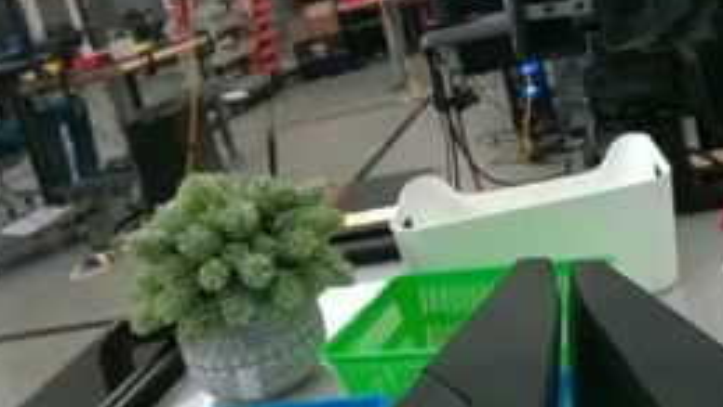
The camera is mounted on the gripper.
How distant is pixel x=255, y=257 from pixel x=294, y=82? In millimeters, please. Around 4285 mm.
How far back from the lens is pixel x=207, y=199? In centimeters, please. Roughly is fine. 57 cm, roughly.
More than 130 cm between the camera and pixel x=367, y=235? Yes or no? no
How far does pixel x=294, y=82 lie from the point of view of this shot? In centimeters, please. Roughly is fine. 479 cm from the camera.
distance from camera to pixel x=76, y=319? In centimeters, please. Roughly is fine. It's about 298 cm away.
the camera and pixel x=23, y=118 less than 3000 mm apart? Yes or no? no
